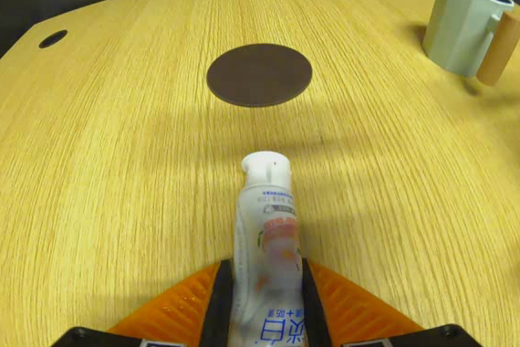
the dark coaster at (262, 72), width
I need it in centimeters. 8.8 cm
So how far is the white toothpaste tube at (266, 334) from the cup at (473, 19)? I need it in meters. 0.285 m
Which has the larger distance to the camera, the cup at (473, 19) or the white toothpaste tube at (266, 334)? The cup
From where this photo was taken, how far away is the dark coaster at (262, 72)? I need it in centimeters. 23.7 cm
